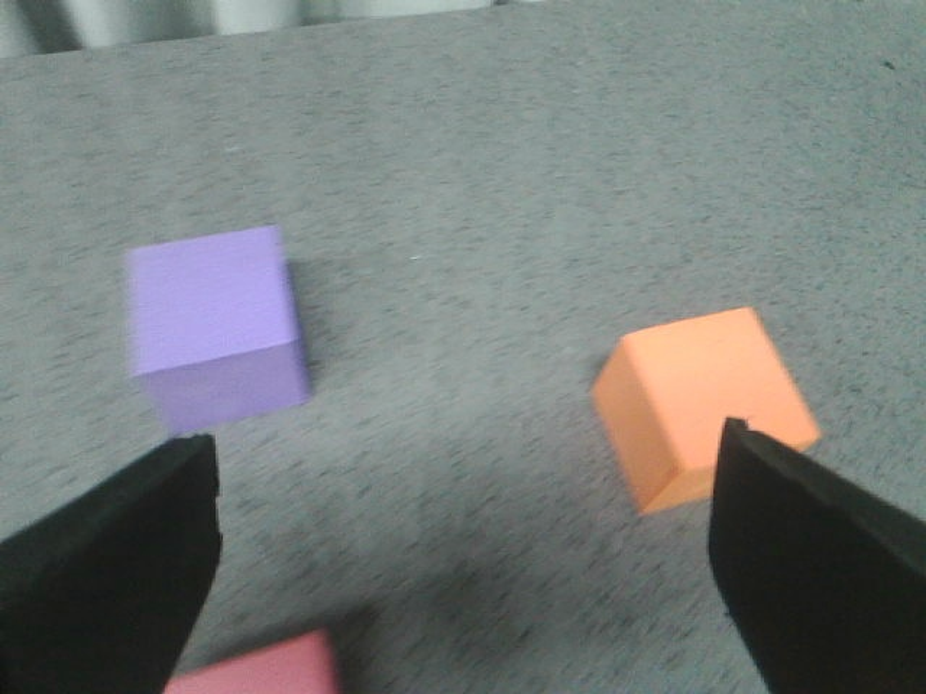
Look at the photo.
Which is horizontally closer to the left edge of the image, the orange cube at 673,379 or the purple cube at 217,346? the purple cube
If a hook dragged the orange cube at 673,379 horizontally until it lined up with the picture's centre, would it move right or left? left
